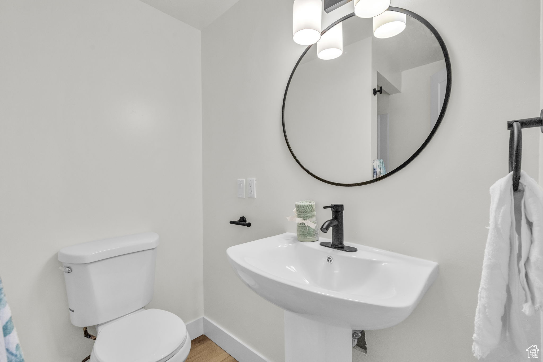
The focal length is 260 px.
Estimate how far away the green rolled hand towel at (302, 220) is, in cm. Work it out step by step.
Edge pixels: (303, 200), (303, 241)
Actual span: about 18.4 cm
Span in pixels = 241 - 200 = 41 px
Distance from the camera = focal length * actual span / span in pixels = 260 * 18.4 / 41 = 116.7 cm
